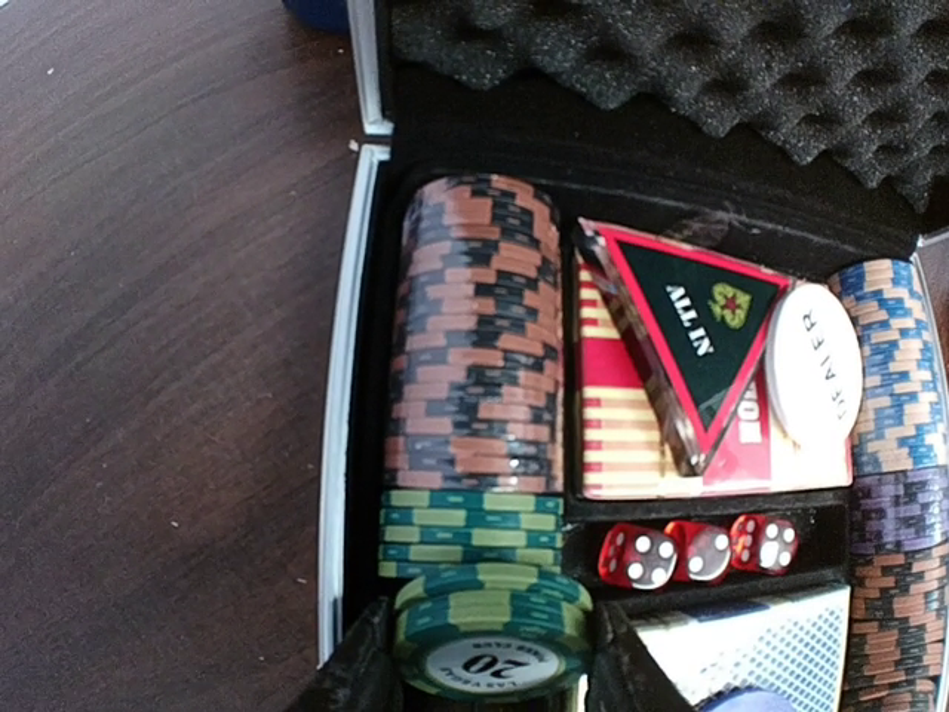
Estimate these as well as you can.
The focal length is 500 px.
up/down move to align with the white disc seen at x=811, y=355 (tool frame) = Up by 4 cm.
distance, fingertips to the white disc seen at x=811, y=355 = 11 cm.
